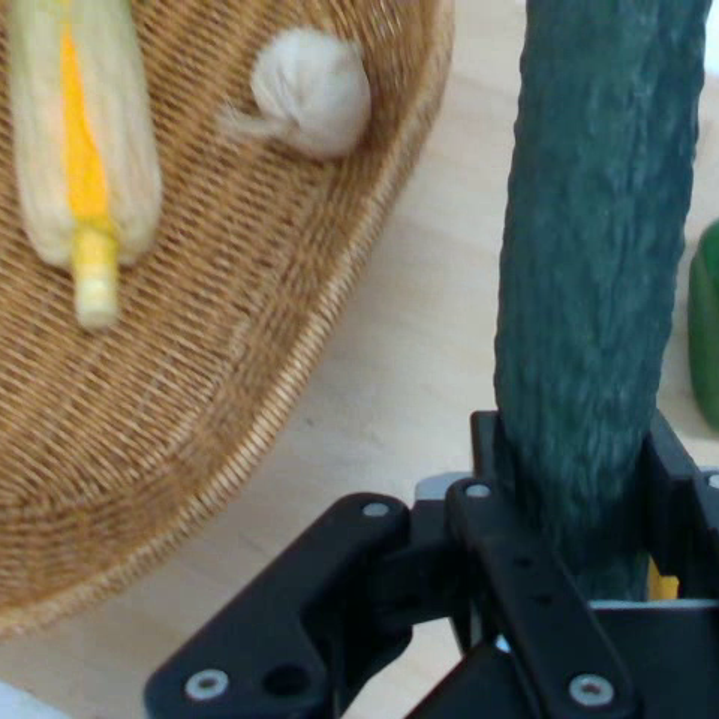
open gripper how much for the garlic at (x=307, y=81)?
5.0 centimeters.
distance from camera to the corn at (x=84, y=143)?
34.6 centimeters.
